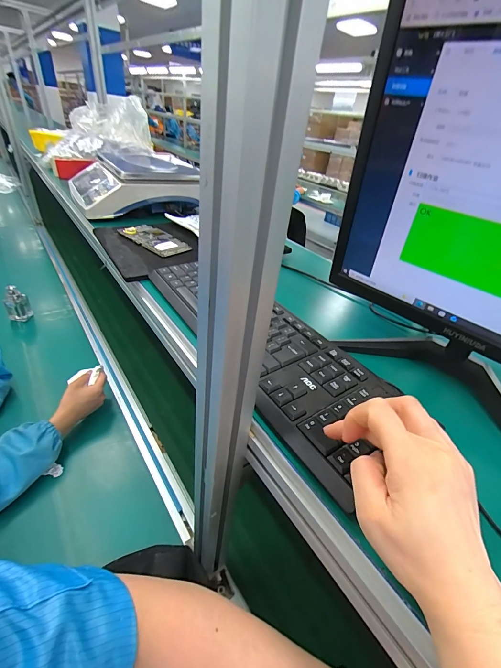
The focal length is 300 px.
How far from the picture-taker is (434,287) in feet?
1.124

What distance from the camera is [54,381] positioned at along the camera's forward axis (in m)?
1.045

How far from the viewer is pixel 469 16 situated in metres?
0.232

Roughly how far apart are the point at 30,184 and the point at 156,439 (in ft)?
4.468

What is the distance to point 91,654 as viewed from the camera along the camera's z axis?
220 mm

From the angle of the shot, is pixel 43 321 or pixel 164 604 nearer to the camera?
pixel 164 604

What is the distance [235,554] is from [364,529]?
48.3 centimetres

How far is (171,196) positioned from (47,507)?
718 mm

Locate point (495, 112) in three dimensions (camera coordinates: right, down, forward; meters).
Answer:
(0.200, -0.182, 0.248)

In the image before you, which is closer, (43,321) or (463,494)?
(463,494)

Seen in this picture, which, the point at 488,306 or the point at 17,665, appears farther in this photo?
the point at 488,306

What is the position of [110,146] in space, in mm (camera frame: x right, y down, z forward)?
(-471, -632, 1022)

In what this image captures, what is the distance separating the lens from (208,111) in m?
0.149

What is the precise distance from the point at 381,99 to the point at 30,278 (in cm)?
143.7

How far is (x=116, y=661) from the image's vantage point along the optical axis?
22.9 centimetres

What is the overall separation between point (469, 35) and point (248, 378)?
32.4 centimetres

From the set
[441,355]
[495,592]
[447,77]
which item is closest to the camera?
[495,592]

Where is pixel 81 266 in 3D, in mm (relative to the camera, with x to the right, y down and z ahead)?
(-729, -292, 1308)

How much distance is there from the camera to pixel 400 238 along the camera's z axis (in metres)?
0.349

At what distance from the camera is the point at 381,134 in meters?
0.315

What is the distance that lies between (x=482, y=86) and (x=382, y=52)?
0.095 metres

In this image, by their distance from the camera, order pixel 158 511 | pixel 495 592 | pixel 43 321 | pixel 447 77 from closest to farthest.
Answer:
pixel 495 592
pixel 447 77
pixel 158 511
pixel 43 321

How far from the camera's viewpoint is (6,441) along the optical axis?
58.9cm
